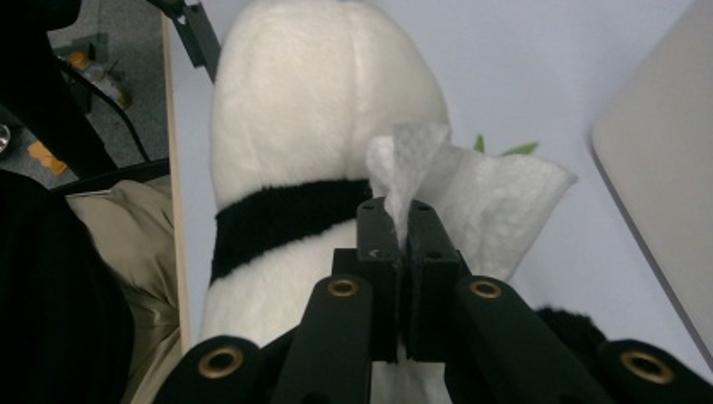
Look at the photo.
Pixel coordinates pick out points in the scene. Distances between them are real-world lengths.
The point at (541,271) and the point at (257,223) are 20.0 cm apart.
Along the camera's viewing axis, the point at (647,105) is 22.3 cm out.
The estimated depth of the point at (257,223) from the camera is 13.7 cm.
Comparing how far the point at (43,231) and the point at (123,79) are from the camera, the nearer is the point at (43,231).
